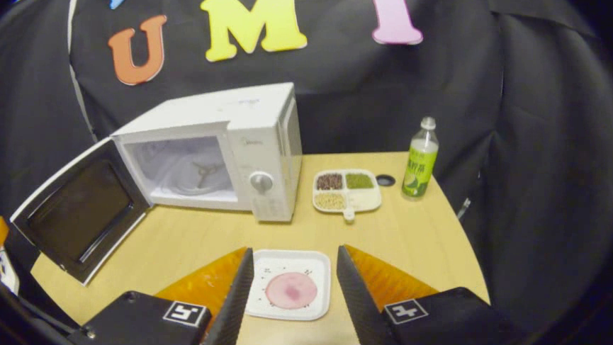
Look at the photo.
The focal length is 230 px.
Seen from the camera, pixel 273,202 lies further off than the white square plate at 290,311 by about 13.8 centimeters.
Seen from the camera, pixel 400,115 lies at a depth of 73.5 centimeters.
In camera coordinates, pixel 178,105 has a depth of 54.2 centimeters.
